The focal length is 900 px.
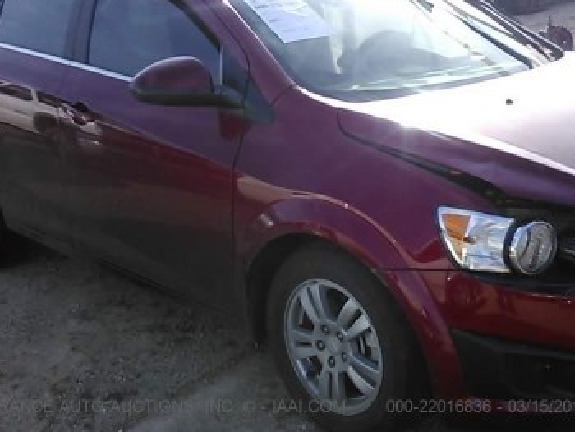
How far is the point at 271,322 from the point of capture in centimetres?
329

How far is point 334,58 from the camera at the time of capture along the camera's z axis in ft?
11.2

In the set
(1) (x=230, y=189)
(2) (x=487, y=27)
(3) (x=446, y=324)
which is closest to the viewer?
(3) (x=446, y=324)

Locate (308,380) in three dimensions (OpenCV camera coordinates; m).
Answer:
(0.08, 0.59, 3.25)

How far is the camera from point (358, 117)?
300cm

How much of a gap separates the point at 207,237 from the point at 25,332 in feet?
4.66

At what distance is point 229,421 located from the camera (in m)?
3.44

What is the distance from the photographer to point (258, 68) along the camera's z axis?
10.8ft

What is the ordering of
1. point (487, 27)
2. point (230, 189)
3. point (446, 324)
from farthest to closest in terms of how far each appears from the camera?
point (487, 27)
point (230, 189)
point (446, 324)

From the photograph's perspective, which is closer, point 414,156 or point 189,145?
point 414,156

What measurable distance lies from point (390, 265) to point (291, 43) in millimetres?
1053

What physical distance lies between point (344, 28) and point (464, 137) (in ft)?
3.08

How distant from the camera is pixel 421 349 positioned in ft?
9.21

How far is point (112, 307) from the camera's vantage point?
4.53 meters

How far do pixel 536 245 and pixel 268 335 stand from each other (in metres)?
1.15

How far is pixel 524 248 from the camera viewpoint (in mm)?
2622

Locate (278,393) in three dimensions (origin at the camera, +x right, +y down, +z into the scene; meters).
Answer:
(-0.03, 0.70, 3.58)

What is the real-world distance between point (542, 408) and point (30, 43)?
3033 millimetres

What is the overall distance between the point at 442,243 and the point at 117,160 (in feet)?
5.28

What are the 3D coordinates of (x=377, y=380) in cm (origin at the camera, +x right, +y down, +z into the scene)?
(30, 55, 298)

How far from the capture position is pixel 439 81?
134 inches

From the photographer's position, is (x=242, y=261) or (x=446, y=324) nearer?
(x=446, y=324)

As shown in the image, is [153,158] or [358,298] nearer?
[358,298]
